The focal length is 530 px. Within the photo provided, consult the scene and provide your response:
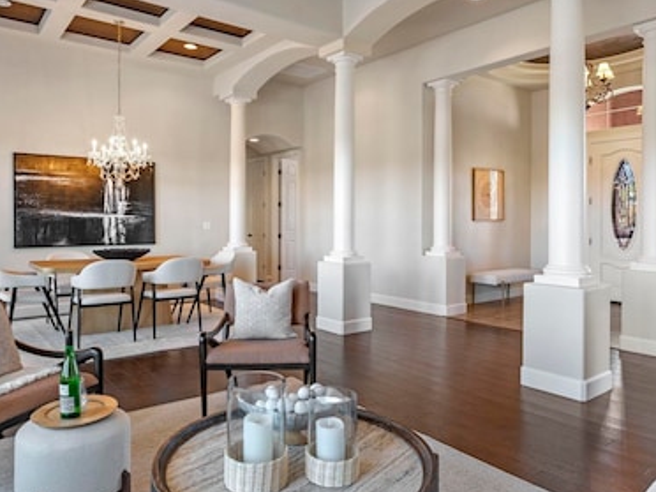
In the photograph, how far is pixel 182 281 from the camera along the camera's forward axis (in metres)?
5.43

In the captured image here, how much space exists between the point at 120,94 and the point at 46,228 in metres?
2.12

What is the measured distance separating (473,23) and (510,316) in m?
3.60

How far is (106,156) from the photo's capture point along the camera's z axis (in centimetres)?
607

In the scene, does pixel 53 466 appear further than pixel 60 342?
No

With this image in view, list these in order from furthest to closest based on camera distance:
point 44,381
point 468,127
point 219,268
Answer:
point 468,127
point 219,268
point 44,381

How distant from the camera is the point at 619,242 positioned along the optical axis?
7730 mm

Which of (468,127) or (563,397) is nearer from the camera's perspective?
(563,397)

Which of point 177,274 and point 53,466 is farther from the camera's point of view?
point 177,274

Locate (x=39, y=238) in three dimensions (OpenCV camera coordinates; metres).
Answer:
(-3.77, -0.10, 6.84)

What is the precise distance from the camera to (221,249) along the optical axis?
27.5 feet

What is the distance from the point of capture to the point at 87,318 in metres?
5.57

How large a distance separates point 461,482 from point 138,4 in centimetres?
554

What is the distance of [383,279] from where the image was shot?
25.8 feet

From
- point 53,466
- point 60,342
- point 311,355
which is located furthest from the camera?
point 60,342

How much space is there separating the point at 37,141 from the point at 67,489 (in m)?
6.01

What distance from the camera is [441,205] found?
7129 mm

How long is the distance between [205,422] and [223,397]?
161cm

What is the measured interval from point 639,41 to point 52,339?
7.59 m

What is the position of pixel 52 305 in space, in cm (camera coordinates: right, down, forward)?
(-281, 60, 536)

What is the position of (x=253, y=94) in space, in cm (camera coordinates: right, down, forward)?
(-112, -225, 778)

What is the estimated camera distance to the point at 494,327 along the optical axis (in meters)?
6.19

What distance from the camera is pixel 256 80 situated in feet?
24.7
